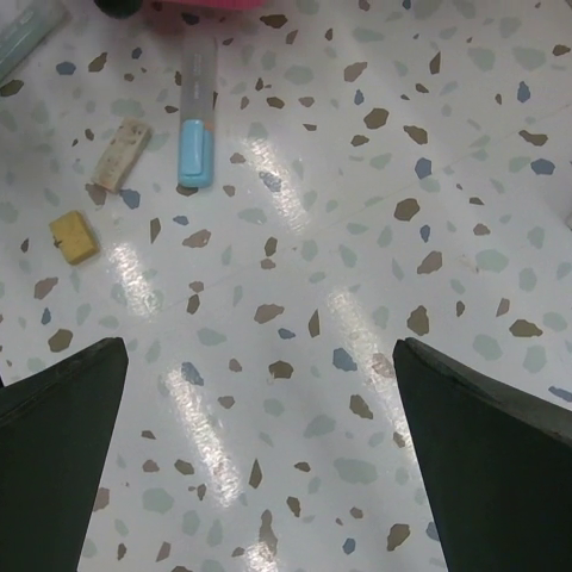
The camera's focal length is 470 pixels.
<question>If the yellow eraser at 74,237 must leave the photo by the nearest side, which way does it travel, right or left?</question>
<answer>left</answer>
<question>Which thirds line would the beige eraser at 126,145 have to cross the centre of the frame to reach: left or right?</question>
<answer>right</answer>
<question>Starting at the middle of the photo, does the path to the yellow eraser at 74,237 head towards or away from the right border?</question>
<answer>away from</answer>
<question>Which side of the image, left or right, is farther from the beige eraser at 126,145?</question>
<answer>right</answer>
